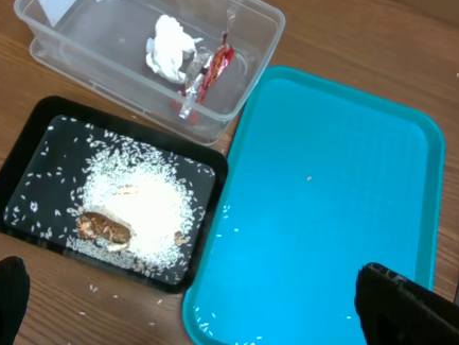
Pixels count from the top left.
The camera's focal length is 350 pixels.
Q: Is the teal tray located at 331,203 still farther away than 10 centimeters along the line the tool tip is pointing? (yes/no)
A: yes
Q: How far is the black tray located at 62,115 displaced sideways from the gripper fingers in centimetres? Count left as positive.
A: 18.5
Q: how far forward along the gripper's axis is the black tray located at 62,115 relative to the finger tips
Report lengths in centimetres.
A: 38.7
